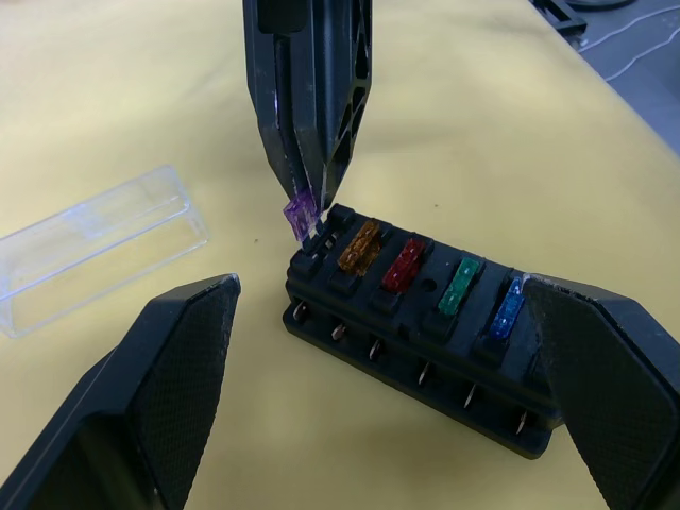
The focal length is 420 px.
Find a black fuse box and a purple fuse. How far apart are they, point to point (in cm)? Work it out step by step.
Black fuse box: pixel (438, 356), depth ≈ 12.8 cm
Purple fuse: pixel (301, 211), depth ≈ 13.4 cm
Offset in the image plane ≈ 6.2 cm
Depth offset = 13.4 − 12.8 = 0.6 cm
Distance = √(offset in the image plane² + depth offset²) = √(6.2² + 0.6²) = 6.2 cm
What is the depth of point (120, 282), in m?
0.18
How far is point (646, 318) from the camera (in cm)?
7.0
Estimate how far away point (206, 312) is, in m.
0.08
